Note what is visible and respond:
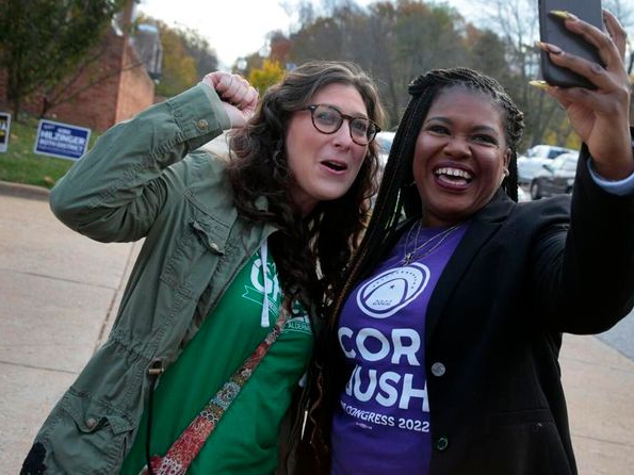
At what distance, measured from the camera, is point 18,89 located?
1693 cm

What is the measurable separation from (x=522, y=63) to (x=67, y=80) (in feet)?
126

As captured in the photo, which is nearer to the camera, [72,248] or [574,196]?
[574,196]

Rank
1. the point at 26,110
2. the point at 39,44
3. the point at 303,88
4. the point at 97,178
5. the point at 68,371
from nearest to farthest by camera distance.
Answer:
the point at 97,178 → the point at 303,88 → the point at 68,371 → the point at 39,44 → the point at 26,110

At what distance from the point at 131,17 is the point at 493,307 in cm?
2574

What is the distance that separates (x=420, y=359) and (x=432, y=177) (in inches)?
21.3

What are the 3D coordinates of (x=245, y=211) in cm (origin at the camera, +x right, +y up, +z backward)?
(-19, 7, -217)

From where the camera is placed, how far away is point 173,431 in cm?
209

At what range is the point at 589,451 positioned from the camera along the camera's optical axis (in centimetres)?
446

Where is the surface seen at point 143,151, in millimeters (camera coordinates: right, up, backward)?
(-430, 213, -2044)

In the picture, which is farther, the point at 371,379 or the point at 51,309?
the point at 51,309

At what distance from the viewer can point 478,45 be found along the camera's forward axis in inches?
2204

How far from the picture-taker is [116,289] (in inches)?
261

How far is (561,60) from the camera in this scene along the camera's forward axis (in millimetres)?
1397

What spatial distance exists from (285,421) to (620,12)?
4771 centimetres

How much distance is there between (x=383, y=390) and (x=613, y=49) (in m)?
0.97

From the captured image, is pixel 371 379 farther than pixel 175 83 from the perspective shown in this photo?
No

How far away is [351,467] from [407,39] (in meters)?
47.9

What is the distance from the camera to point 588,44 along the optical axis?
4.65 feet

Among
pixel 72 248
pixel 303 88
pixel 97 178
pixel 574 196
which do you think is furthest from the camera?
pixel 72 248

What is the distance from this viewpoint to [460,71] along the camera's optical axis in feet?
7.41

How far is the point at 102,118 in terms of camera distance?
886 inches

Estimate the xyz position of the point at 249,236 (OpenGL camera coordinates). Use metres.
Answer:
(-0.18, 0.00, -2.16)
